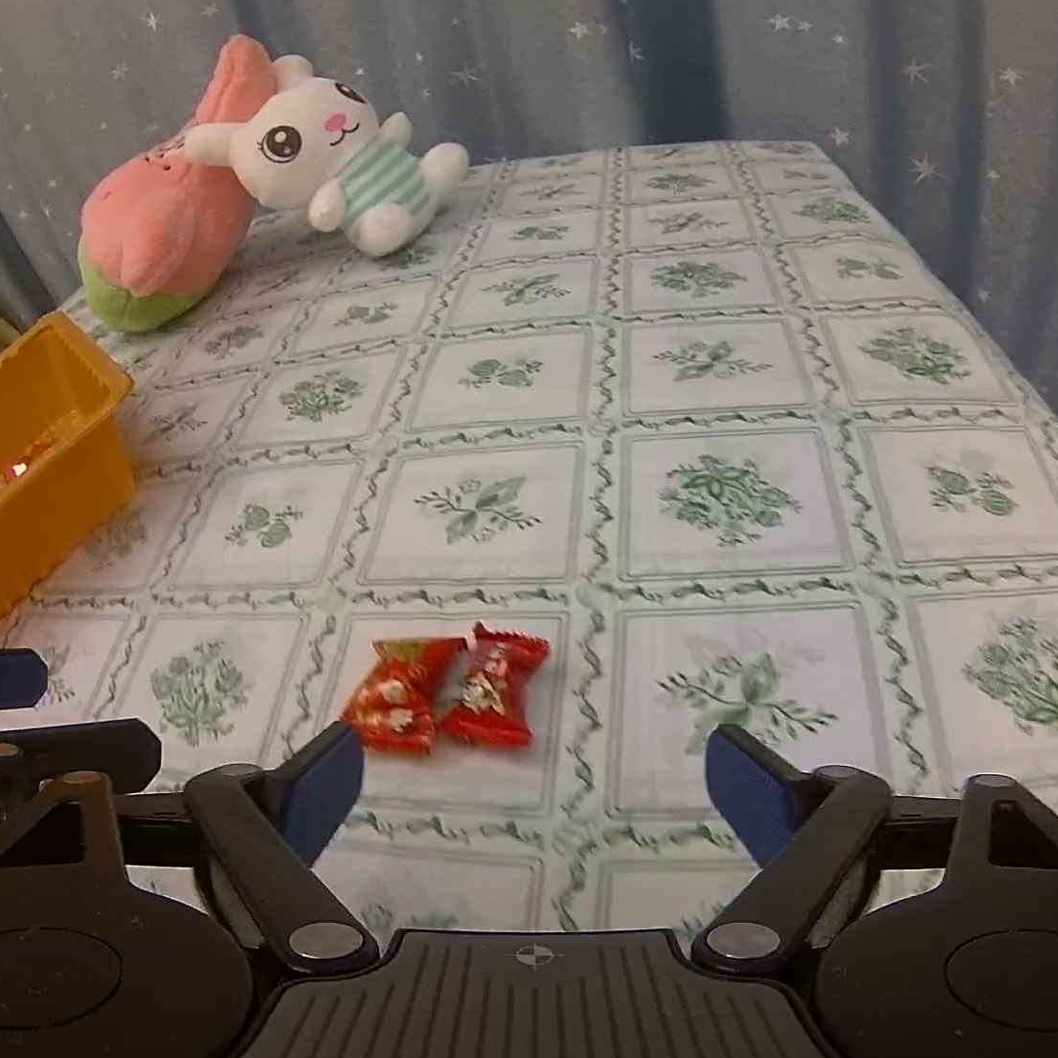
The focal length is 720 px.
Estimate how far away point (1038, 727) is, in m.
0.179
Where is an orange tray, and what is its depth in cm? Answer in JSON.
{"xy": [56, 385], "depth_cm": 41.1}
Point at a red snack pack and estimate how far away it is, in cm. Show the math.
Pixel: (489, 698)
Opposite edges: (482, 743), (511, 634)
Apparent size = √((511 − 482)² + (743 − 634)²) = 113 px
Real size ≈ 3.6 cm
Depth = focal length × real size / apparent size = 720 × 3.6 / 113 = 22.9 cm
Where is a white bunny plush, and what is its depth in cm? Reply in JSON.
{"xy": [315, 149], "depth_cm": 41.4}
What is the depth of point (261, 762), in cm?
22.8
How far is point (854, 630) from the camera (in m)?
0.218
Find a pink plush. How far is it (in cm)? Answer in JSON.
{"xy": [162, 226], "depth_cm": 39.4}
